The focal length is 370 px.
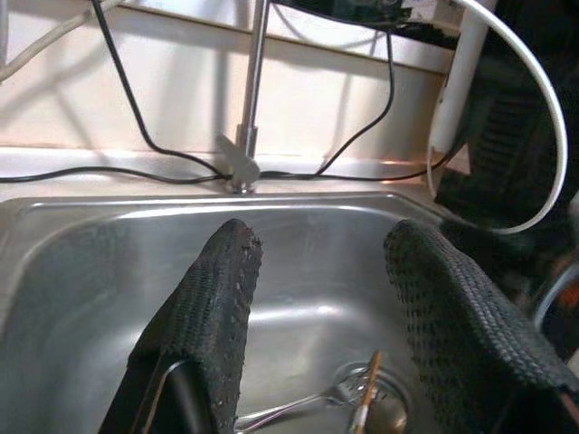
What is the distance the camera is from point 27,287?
0.907 ft

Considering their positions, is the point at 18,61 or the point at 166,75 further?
the point at 166,75

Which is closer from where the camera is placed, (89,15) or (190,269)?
(190,269)

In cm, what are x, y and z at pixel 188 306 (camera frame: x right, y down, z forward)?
(-1.9, 1.5, 6.5)

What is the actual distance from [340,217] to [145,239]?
0.872ft

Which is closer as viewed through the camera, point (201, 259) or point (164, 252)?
point (201, 259)

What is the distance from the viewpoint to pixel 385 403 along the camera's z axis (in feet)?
1.516

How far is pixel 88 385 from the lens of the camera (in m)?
0.372

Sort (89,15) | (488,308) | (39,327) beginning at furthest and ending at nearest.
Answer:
(89,15), (39,327), (488,308)

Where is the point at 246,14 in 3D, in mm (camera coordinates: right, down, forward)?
(-56, -251, 435)

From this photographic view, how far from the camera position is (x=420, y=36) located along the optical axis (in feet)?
1.895

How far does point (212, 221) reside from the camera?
0.447 m

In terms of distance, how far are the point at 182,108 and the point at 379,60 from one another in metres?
0.312

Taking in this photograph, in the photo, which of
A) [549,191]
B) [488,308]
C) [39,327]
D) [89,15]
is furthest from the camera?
[549,191]

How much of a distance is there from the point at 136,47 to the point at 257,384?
0.428 m

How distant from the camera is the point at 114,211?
0.388 meters

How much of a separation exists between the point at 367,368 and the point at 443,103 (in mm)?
419

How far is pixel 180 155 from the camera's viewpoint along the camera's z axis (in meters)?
0.447

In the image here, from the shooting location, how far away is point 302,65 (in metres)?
0.527

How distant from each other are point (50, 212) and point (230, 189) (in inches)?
8.16

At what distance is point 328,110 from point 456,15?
28.6 cm

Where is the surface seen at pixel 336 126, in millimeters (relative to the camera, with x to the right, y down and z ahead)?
(73, -158, 597)

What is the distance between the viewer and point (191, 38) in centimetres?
44.6
